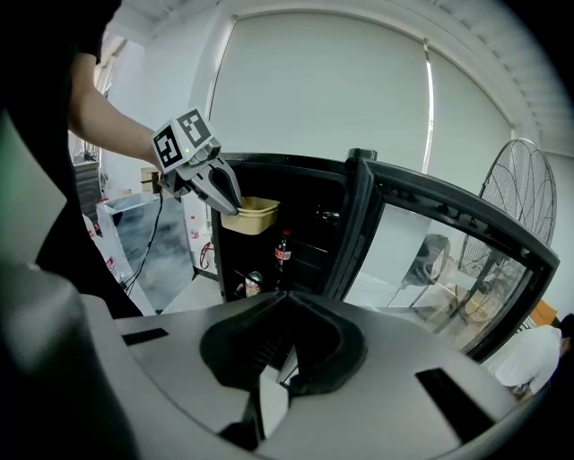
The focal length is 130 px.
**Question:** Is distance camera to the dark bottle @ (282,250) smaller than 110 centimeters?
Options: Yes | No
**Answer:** Yes

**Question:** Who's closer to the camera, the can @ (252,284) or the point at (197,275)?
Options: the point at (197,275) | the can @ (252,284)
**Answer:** the can @ (252,284)

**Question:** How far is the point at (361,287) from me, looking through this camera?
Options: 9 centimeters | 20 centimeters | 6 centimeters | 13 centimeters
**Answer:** 20 centimeters

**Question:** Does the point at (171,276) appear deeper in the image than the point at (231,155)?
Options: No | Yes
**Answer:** Yes

